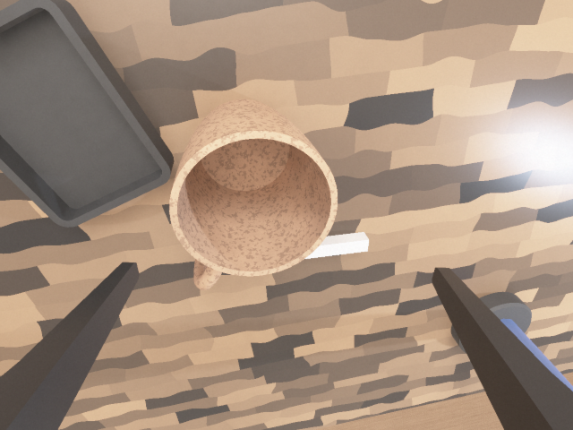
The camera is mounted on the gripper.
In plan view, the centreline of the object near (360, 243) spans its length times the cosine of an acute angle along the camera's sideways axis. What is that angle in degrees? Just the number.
1
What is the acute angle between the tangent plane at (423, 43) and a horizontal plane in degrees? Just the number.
0
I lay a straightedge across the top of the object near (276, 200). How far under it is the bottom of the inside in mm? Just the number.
86
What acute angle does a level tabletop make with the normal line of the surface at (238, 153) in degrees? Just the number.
90
